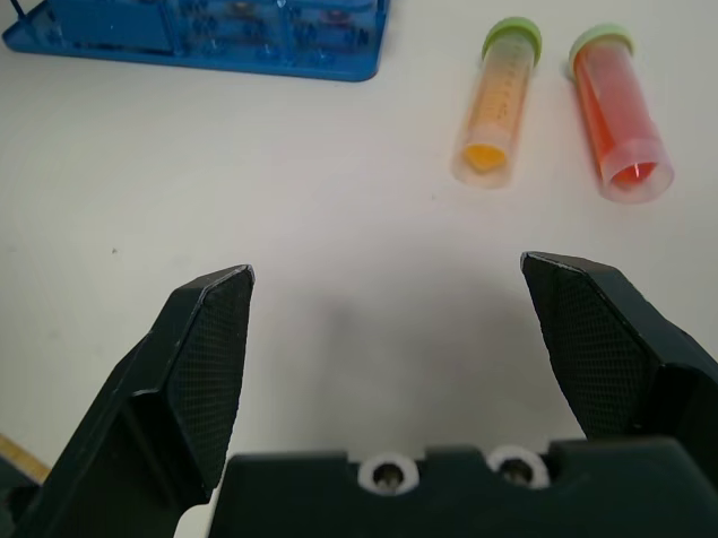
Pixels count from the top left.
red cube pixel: red cube not visible
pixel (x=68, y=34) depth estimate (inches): 10.6
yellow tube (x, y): (x=495, y=105)
